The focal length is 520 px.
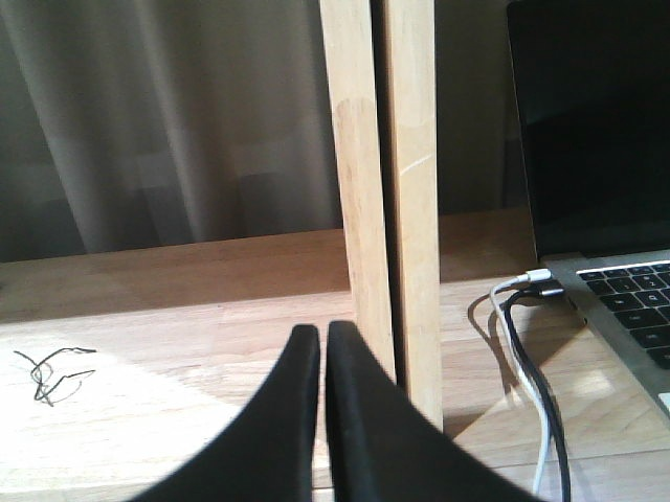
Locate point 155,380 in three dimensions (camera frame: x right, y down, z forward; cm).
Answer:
(-11.9, 10.8, 37.5)

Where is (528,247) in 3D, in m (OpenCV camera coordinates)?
(0.191, 0.017, 0.481)

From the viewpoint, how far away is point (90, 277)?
0.538 metres

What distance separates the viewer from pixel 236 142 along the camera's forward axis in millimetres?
601

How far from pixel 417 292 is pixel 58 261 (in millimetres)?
486

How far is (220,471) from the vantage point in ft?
0.212

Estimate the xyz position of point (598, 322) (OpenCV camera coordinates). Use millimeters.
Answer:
(189, 64, 356)

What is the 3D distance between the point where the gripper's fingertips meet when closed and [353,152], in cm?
11.3

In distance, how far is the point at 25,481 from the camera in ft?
1.007

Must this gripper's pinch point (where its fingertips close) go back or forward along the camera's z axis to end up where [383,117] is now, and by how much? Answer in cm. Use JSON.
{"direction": "forward", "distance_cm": 10.1}

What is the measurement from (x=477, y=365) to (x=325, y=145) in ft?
1.106

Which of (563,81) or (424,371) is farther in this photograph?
(563,81)

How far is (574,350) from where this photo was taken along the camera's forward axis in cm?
35.3

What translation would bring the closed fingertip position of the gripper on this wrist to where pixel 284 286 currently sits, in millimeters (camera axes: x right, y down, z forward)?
(-34, 21, 349)

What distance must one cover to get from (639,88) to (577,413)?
0.921ft

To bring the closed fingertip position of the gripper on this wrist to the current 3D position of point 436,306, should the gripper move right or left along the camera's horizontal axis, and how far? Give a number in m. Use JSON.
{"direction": "right", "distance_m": 0.056}

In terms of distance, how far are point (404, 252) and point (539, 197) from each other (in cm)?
24.5

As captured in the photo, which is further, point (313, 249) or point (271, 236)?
point (271, 236)

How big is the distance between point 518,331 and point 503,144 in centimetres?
28.1

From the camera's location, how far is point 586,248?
43.5 centimetres

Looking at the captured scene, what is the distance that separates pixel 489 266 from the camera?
460mm

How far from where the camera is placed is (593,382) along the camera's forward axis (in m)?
0.326

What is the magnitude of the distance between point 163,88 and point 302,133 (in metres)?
0.160

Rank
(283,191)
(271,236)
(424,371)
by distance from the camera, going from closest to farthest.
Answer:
(424,371) < (271,236) < (283,191)

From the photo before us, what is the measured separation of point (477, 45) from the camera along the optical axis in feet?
1.782

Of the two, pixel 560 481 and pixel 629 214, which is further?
pixel 629 214

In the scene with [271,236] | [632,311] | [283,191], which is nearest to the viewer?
[632,311]
